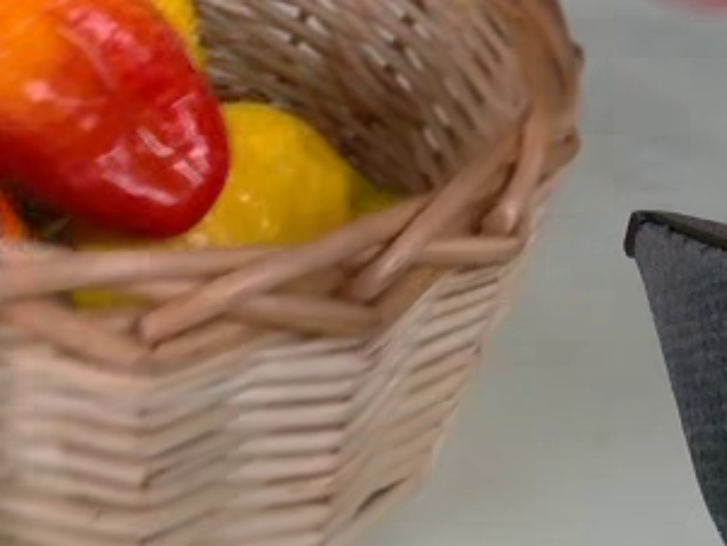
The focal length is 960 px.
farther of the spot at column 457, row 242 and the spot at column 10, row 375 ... spot at column 457, row 242
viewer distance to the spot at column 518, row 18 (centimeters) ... 21.6
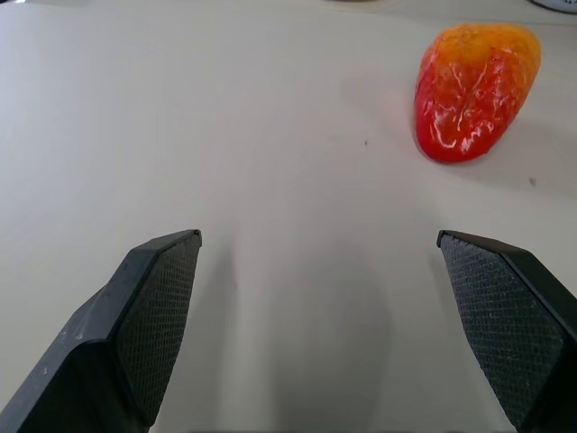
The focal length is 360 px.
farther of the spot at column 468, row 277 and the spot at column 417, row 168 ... spot at column 417, row 168
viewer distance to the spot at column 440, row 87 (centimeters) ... 16.0
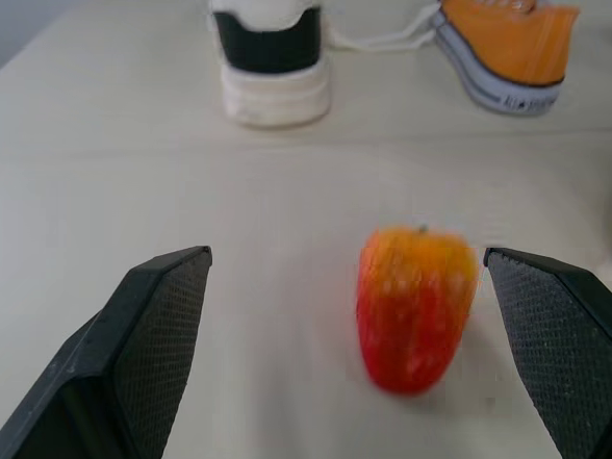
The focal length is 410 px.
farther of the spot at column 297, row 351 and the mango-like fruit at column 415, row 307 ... spot at column 297, row 351
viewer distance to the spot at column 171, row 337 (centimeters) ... 7.6
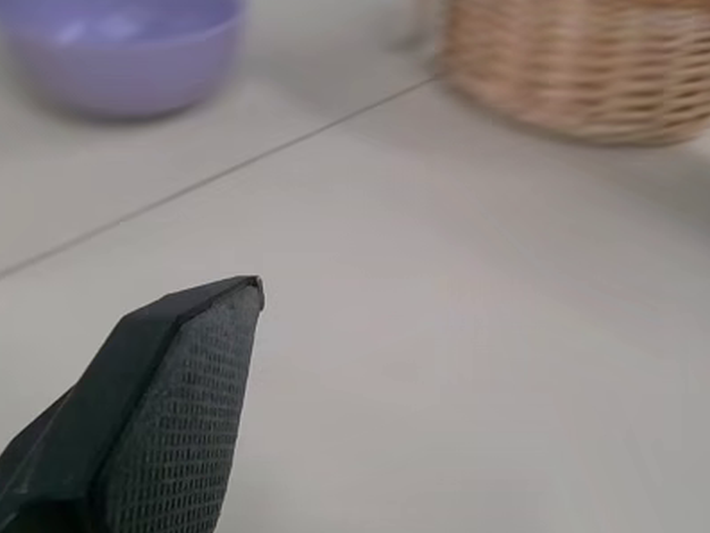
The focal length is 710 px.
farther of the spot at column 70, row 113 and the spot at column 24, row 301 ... spot at column 70, row 113
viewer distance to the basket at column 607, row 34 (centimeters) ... 35.8
